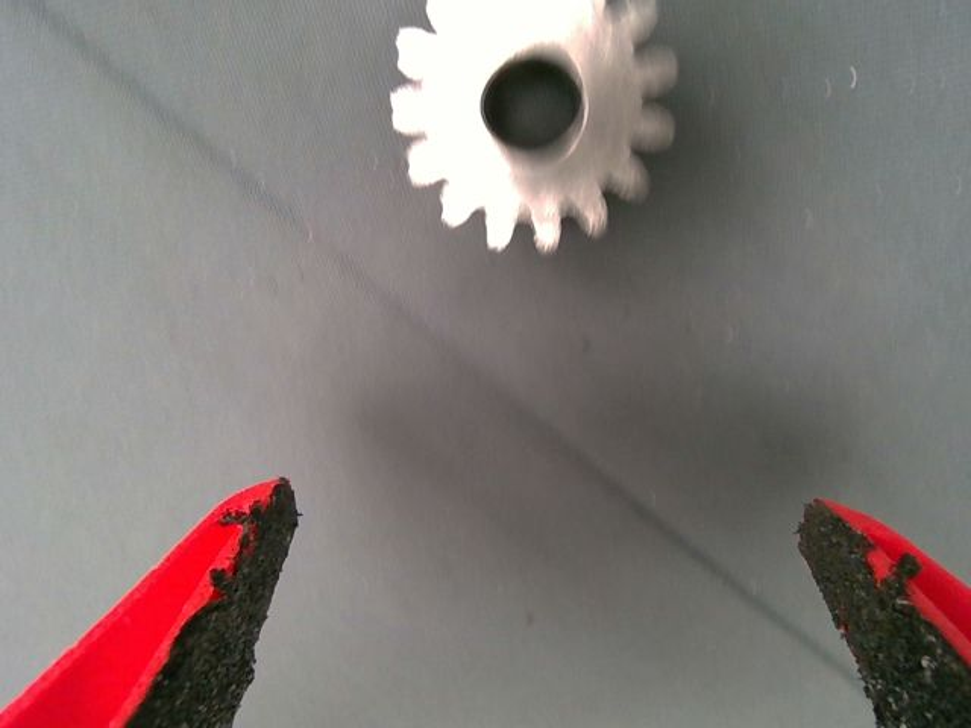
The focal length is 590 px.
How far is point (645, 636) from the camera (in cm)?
15.4
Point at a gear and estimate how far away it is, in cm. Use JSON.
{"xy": [493, 173], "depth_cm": 9.0}
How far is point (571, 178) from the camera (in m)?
0.09
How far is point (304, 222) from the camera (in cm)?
11.8
